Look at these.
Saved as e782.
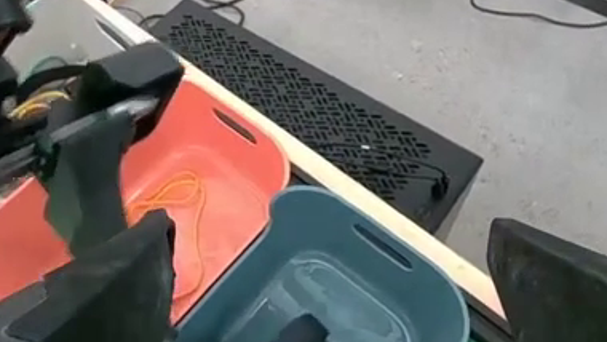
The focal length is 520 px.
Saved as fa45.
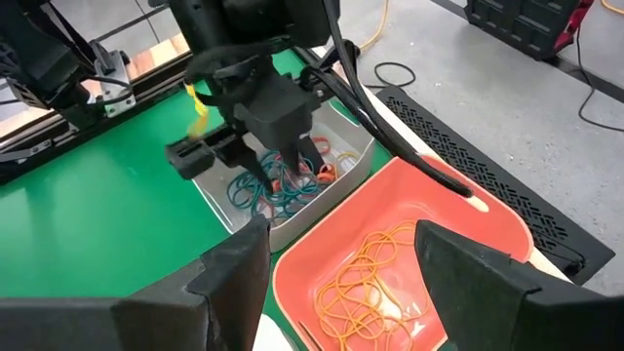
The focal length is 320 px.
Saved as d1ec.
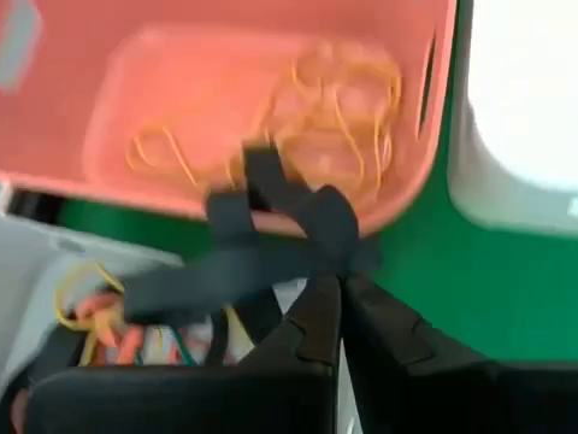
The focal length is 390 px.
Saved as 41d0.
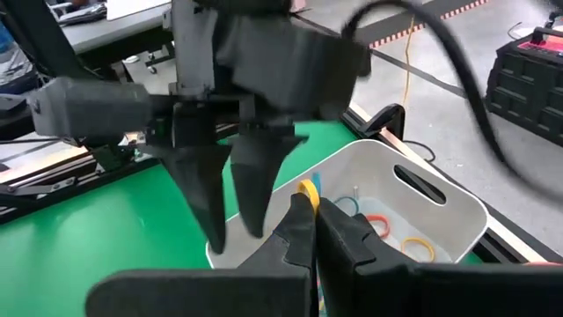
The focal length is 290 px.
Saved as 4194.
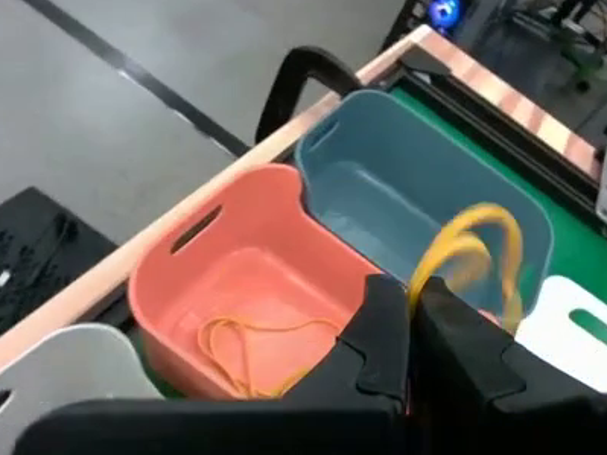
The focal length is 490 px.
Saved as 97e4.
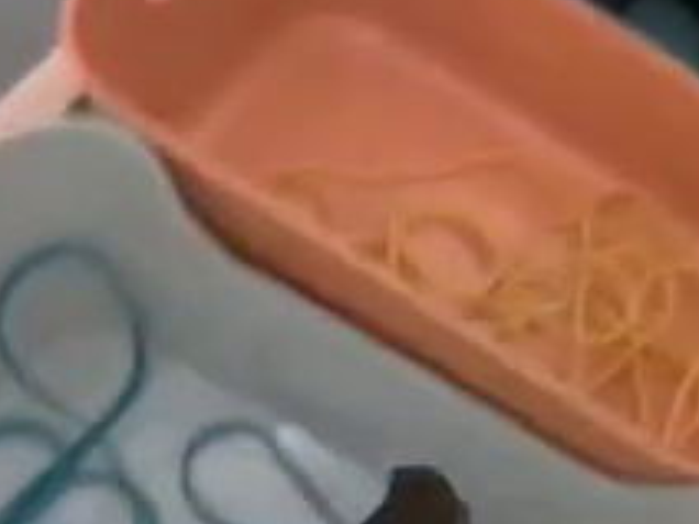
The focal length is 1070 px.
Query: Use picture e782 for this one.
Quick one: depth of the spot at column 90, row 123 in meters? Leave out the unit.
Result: 0.185
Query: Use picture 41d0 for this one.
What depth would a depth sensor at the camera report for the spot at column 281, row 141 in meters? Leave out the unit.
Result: 0.184
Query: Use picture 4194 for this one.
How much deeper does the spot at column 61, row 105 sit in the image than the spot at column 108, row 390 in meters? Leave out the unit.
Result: 1.189
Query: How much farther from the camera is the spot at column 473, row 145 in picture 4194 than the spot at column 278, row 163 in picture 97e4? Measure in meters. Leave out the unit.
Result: 0.227
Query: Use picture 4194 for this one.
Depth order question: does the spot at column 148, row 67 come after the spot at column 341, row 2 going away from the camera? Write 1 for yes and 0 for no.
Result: 0
